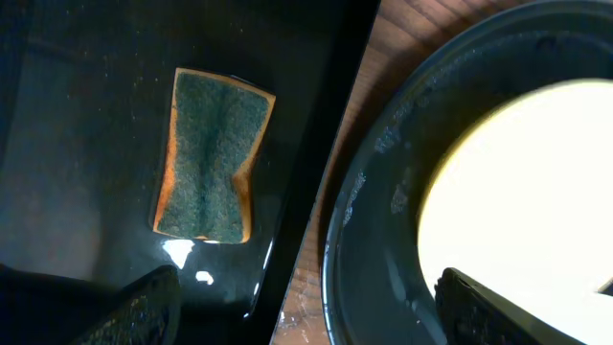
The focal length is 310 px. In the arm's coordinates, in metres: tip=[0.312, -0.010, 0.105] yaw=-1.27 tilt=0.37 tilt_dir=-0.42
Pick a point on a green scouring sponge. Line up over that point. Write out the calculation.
Green scouring sponge: pixel (222, 109)
Going straight down, the gripper lands at: (265, 194)
Gap right in the picture ≈ -0.023 m
Gap up in the picture ≈ 0.053 m
Picture right, in the arm's axes = (cos(yaw), sin(yaw)) = (cos(-1.27), sin(-1.27)) = (0.296, -0.955)
Picture up, in the arm's axes = (-sin(yaw), cos(yaw)) = (0.955, 0.296)
Move = gap right · picture right + gap up · picture up = -0.023 · (0.296, -0.955) + 0.053 · (0.955, 0.296) = (0.044, 0.038) m
Goal = tip + move = (0.312, -0.010) + (0.044, 0.038) = (0.356, 0.028) m
Length of the move = √(0.044² + 0.038²) = 0.058 m
Lined up before moving (within 0.02 m)? 0.058 ≥ 0.02, so no
